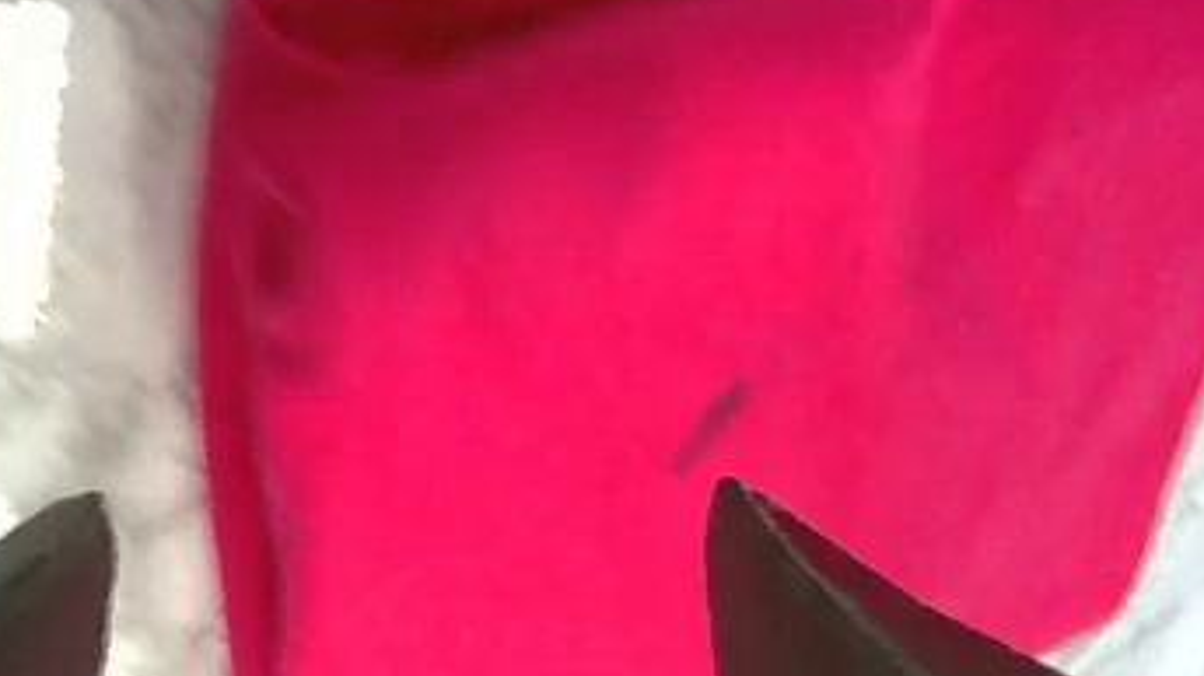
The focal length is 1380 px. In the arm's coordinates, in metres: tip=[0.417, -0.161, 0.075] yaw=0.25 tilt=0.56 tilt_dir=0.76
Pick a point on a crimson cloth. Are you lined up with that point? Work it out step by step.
Crimson cloth: pixel (603, 215)
Spot straight below the gripper: (287, 370)
Error right in the image ≈ 0.043 m
Error up in the image ≈ 0.012 m
Image right, in the arm's axes = (cos(yaw), sin(yaw)) = (cos(0.25), sin(0.25)) = (0.969, 0.247)
Image up, in the arm's axes = (-sin(yaw), cos(yaw)) = (-0.247, 0.969)
Move = error right × image right + error up × image up = 0.043 × (0.969, 0.247) + 0.012 × (-0.247, 0.969) = (0.039, 0.022) m
New position = tip + move = (0.417, -0.161) + (0.039, 0.022) = (0.456, -0.139) m
Length of the move = √(0.039² + 0.022²) = 0.045 m
Lined up (within 0.02 m)? 0.045 ≥ 0.02, so no
